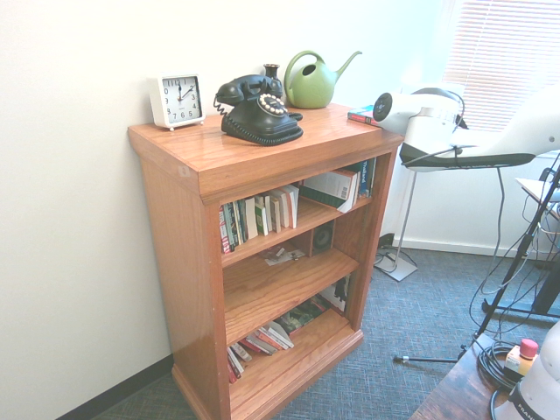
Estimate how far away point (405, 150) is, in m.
0.777
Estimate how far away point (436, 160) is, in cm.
73.5
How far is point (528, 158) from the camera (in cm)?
62.7
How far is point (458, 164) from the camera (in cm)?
70.9
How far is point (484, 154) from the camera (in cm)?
66.6
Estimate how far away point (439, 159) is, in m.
0.731
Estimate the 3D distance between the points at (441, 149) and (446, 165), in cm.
3.8
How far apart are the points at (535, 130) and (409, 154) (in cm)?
22.7
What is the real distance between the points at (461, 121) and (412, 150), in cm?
30.5
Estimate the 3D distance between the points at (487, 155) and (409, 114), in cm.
18.7
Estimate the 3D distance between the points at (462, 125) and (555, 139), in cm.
40.1
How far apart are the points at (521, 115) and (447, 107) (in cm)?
14.9
